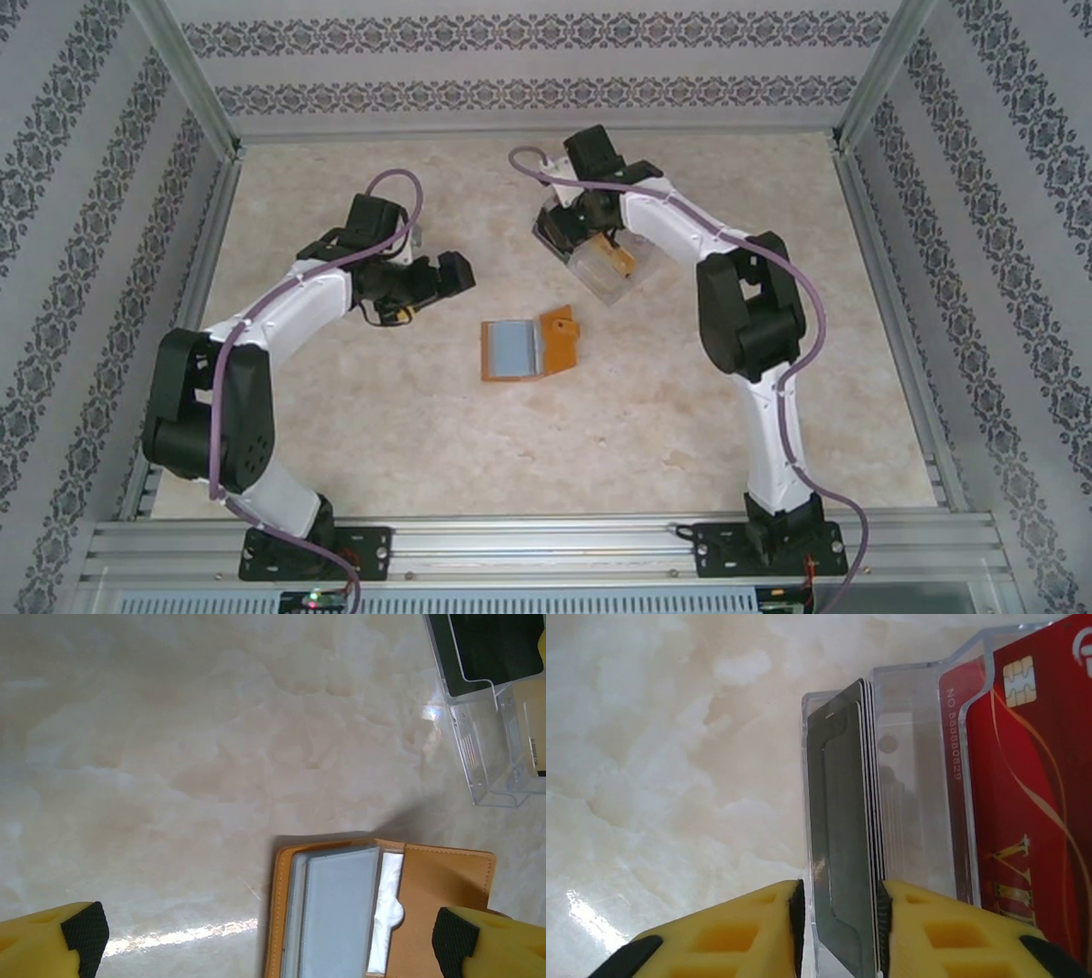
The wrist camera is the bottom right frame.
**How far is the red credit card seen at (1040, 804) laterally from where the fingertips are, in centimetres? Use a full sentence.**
Compared with the fingertips, the red credit card seen at (1040, 804) sits off to the side by 4.5 centimetres right.

